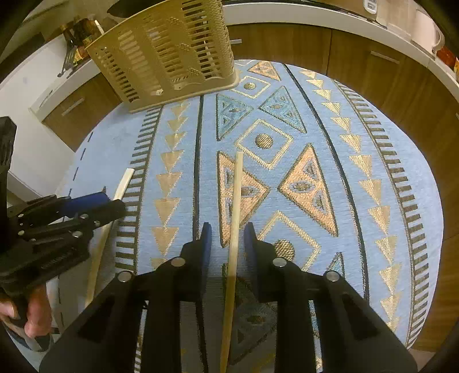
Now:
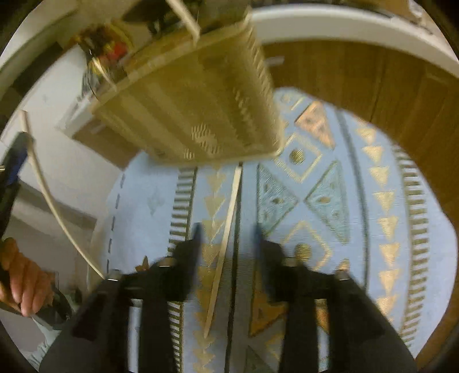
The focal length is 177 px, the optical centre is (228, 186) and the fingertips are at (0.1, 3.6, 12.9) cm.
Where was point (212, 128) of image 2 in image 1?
[182, 57]
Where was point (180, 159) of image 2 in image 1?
[150, 98]
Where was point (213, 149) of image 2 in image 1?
[180, 82]
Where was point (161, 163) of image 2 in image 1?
[130, 110]
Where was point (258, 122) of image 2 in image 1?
[218, 52]
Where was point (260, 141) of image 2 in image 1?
[218, 70]
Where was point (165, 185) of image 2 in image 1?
[132, 124]
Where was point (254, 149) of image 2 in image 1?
[214, 78]
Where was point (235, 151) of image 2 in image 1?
[198, 81]
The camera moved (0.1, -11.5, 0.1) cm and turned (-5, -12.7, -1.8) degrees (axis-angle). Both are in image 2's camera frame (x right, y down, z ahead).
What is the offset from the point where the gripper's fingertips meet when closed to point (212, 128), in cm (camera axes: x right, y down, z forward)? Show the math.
Same point in image 1: (182, 57)
Lens distortion: too large to triangulate
Depth ≈ 15.4 cm
Right of the camera ≈ -1.4 cm
Down from the camera ≈ -5.3 cm
From the fingertips = (right, down, depth) - fingertips = (-1.4, -5.3, 15.4) - (0.1, 3.6, 12.9) = (-1.5, -8.9, 2.5) cm
Between the fingers? no
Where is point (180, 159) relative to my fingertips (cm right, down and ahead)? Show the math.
Same point in image 1: (150, 98)
Lens distortion: too large to triangulate
Depth ≈ 22.1 cm
Right of the camera ≈ -6.2 cm
Down from the camera ≈ -3.5 cm
From the fingertips = (right, down, depth) - fingertips = (-6.2, -3.5, 22.1) - (0.1, 3.6, 12.9) = (-6.3, -7.1, 9.2) cm
Between the fingers? no
